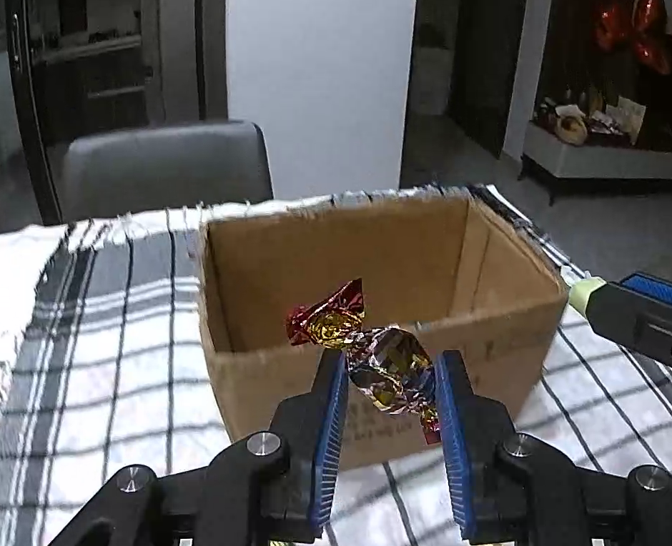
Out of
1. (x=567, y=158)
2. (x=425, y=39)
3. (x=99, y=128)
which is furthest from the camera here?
(x=425, y=39)

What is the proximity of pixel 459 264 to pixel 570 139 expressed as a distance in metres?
2.050

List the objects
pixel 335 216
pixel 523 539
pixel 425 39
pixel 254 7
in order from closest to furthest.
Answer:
pixel 523 539
pixel 335 216
pixel 254 7
pixel 425 39

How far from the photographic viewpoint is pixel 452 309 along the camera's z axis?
1.438 ft

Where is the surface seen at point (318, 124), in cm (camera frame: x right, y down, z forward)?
(-6.5, -48.6, 139.3)

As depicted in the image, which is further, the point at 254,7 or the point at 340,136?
the point at 340,136

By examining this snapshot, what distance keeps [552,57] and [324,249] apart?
2455mm

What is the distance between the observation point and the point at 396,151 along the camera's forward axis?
1.507m

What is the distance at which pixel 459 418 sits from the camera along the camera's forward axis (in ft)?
0.290

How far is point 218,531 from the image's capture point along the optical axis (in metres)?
0.061

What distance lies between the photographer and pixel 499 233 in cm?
33.9

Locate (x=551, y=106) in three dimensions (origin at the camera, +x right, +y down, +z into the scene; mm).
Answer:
(1214, -955, 2162)

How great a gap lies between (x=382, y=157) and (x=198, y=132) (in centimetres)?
93.7

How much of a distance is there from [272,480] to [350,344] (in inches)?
2.09

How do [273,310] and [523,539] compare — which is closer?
[523,539]

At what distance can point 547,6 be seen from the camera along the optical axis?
1.947 meters

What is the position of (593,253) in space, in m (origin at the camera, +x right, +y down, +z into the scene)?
(1.238, -0.086, 1.869)

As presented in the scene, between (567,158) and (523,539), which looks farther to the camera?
(567,158)

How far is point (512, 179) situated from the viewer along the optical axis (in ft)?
8.283

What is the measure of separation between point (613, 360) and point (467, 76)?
3.170m

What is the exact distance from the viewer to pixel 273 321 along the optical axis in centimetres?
39.7

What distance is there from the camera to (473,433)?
83 mm

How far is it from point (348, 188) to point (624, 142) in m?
1.791
